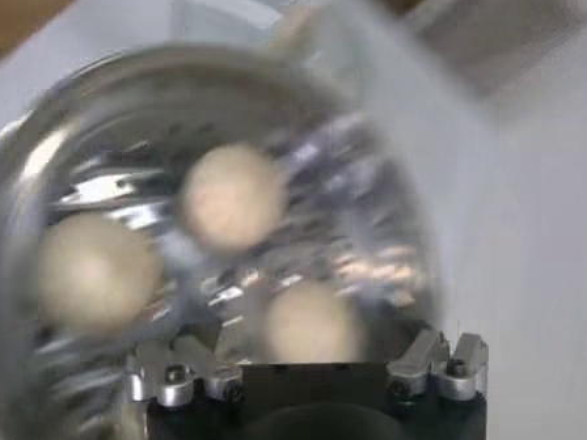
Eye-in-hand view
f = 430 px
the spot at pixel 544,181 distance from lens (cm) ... 78.2
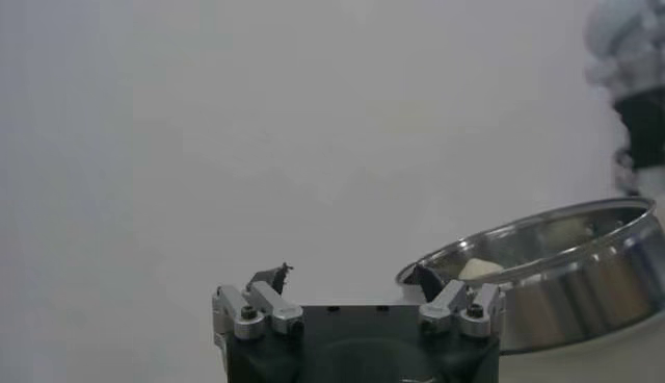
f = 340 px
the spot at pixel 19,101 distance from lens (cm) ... 68.0
